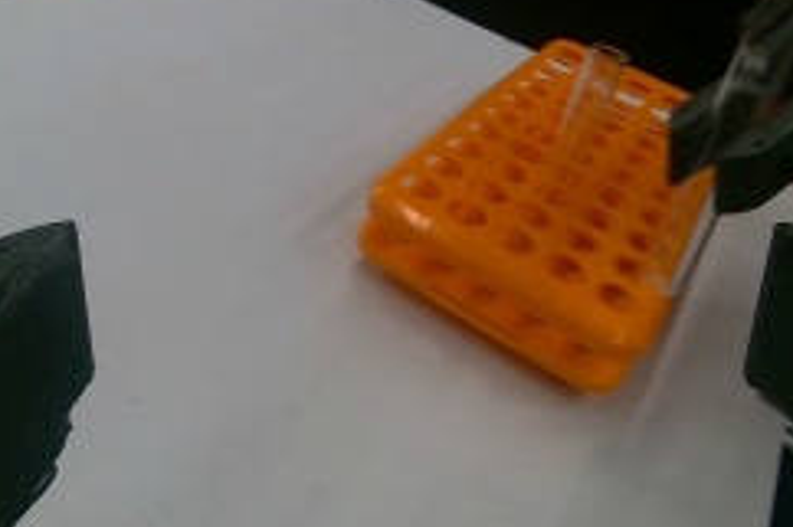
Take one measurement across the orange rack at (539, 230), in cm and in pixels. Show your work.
Actual size: about 12.3 cm
Edge pixels: (444, 128), (685, 273)
Apparent size = sqrt((685 - 444)^2 + (273 - 128)^2) = 281 px
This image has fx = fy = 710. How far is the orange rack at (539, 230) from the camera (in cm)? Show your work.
Distance from the camera = focal length * actual size / apparent size = 710 * 12.3 / 281 = 31.1 cm
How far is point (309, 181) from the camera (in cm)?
36.6
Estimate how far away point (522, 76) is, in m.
0.401
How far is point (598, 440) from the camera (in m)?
0.278
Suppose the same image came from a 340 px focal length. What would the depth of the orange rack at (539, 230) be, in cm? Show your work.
Distance from the camera = focal length * actual size / apparent size = 340 * 12.3 / 281 = 14.9 cm
